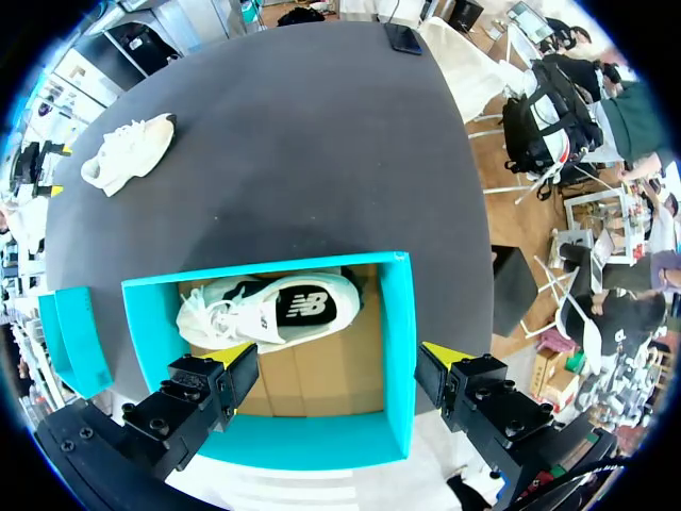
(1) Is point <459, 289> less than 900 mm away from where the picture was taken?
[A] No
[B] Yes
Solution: [B] Yes
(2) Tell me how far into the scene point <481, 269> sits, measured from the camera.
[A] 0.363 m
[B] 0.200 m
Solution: [A] 0.363 m
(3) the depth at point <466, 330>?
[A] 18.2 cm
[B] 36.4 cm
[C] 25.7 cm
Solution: [B] 36.4 cm
